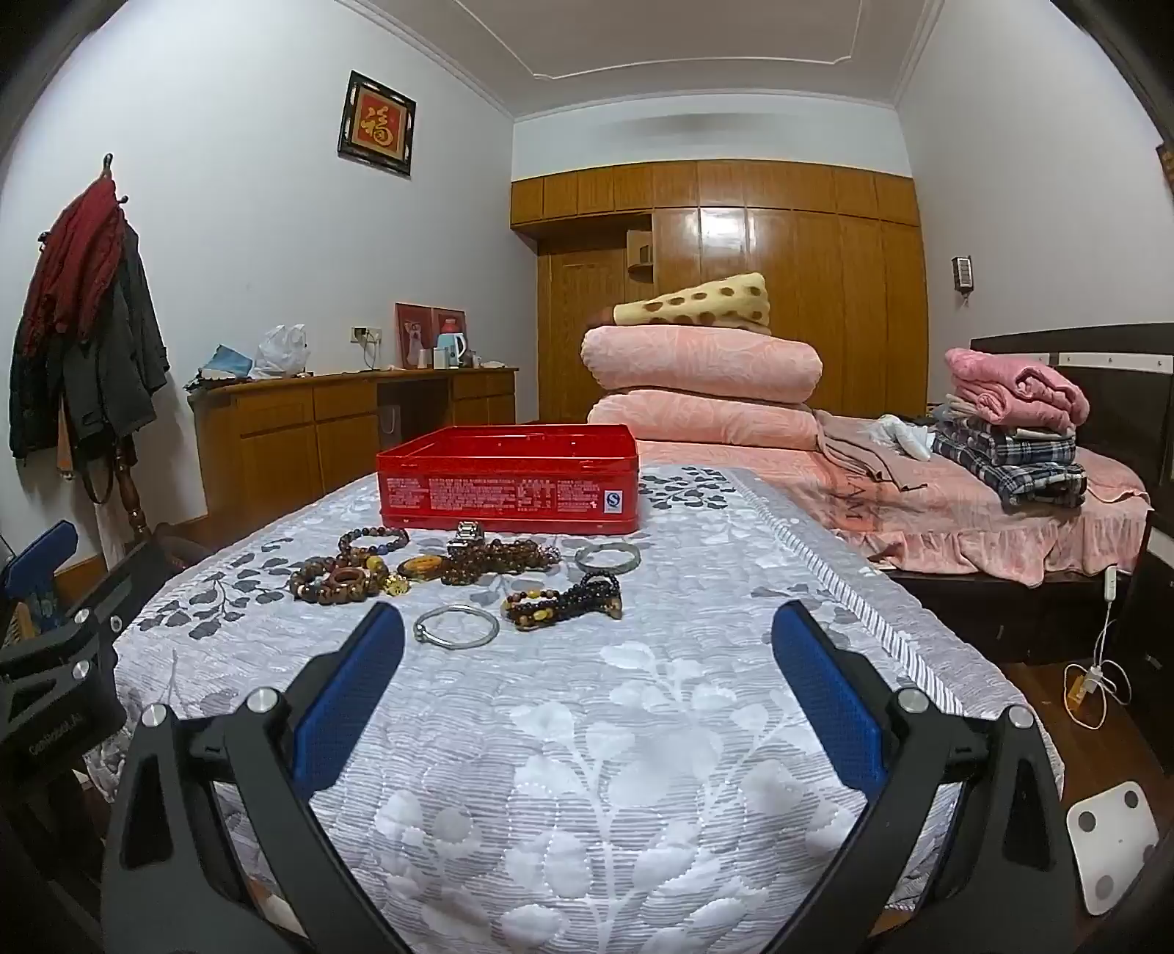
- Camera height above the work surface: 136 mm
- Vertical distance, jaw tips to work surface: 69 mm
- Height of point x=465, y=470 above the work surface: 54 mm
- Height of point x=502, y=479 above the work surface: 46 mm
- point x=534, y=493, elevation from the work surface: 34 mm
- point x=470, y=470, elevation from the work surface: 54 mm
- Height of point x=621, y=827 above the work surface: 0 mm
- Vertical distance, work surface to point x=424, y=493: 32 mm
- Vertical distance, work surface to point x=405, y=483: 41 mm
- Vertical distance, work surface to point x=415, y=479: 45 mm
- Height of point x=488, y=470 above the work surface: 54 mm
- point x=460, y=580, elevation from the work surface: 0 mm
